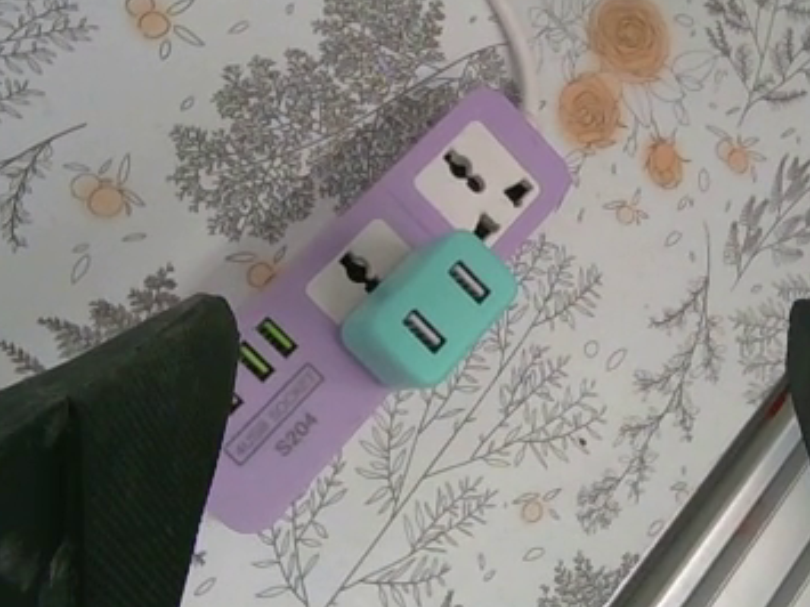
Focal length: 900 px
Operator: If the items were listed from top to bottom as they appear in the image, would the teal plug come before the purple socket strip?
Robot: Yes.
Operator: If a tracker's offset is estimated x minus true x (rightward positive), and it put the estimate on the teal plug when the truth was the purple socket strip, is the offset positive or negative?
Robot: Positive.
Operator: Sweeping your gaze from the left side of the picture, which of the purple socket strip or the teal plug would you notice later?
Robot: The teal plug.
Operator: If you crop this photo from the bottom edge upward, is the purple socket strip the last of the two to be cut away, compared with the end socket?
Robot: No.
